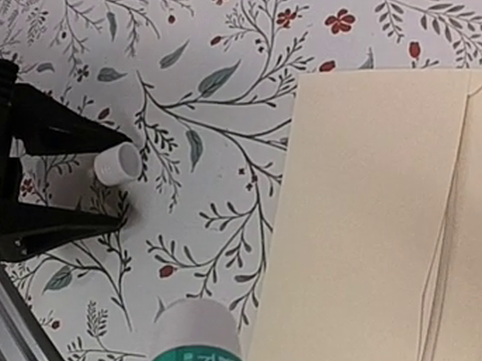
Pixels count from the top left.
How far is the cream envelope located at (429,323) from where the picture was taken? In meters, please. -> 0.187 meters.
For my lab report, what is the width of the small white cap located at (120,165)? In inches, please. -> 1.2 inches.
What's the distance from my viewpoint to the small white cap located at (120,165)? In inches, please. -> 12.0 inches.
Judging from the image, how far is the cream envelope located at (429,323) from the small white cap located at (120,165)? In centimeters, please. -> 20.4 centimeters.
